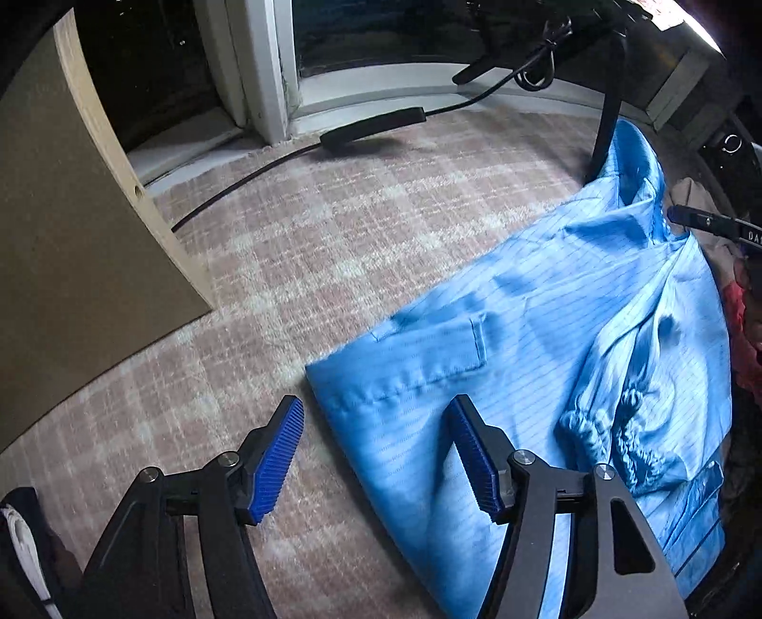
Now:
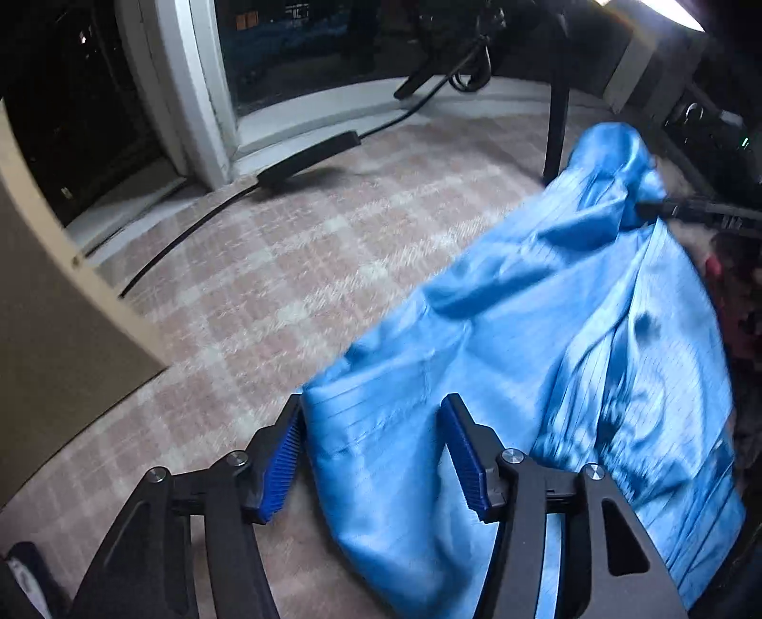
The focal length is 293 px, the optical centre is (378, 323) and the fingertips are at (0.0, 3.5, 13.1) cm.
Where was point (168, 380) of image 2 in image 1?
[211, 323]
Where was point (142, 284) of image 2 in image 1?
[187, 228]
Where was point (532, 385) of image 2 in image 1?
[566, 364]
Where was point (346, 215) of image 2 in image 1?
[404, 185]
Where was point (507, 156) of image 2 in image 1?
[553, 153]
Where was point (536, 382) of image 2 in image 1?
[569, 362]
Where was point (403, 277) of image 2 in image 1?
[455, 251]
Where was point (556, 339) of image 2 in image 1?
[593, 326]
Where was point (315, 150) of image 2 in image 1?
[380, 119]
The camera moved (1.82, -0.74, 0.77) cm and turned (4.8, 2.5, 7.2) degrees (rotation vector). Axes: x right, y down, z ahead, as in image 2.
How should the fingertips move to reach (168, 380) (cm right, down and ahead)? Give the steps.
Same point in image 1: (211, 323)
Lens distortion: too large to triangulate
Depth ~ 11.8 cm
Right of the camera ~ -10.6 cm
Down from the camera ~ 2.9 cm
From the fingertips = (right, down, depth) - fingertips = (-10.6, 2.9, 11.8) - (0.0, 3.5, 13.1) = (-10.6, -0.6, -1.3) cm
Between the fingers? no
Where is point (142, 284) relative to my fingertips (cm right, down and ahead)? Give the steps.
Same point in image 1: (187, 228)
Lens distortion: too large to triangulate
Depth ~ 13.7 cm
Right of the camera ~ -14.7 cm
Down from the camera ~ -2.4 cm
From the fingertips = (right, down, depth) - fingertips = (-14.7, -2.4, 13.7) - (0.0, 3.5, 13.1) = (-14.7, -5.9, 0.6) cm
Between the fingers? no
